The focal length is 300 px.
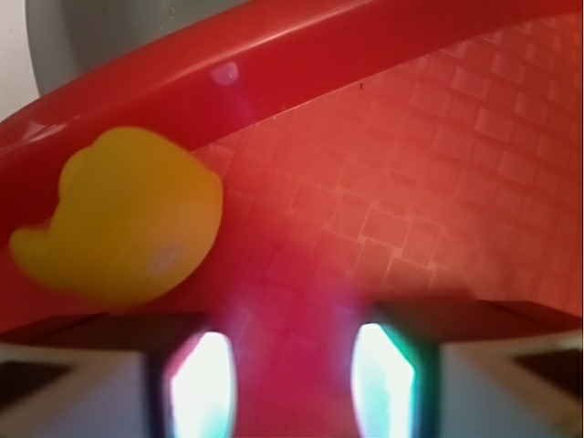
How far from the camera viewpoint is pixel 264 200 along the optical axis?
81 millimetres

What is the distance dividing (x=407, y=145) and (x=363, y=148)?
1.2 centimetres

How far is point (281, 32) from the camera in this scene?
0.064 m

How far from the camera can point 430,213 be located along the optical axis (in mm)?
79

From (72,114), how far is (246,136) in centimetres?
4.1

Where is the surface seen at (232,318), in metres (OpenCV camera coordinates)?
(-0.012, 0.025, 0.079)

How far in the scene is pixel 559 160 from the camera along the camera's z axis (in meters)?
0.079

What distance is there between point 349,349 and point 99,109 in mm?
83

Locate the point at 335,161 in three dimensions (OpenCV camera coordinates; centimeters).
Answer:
(1.6, -1.7, 8.1)

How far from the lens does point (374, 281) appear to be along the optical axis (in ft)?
0.258

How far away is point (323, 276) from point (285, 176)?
2.9 centimetres

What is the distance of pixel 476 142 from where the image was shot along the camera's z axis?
0.080m

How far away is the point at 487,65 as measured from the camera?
81 mm

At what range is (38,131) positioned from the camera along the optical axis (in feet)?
0.207

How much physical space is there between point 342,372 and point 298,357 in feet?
0.040

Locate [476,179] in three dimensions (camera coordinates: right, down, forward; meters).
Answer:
(0.055, -0.012, 0.080)

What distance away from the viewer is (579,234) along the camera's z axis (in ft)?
0.254
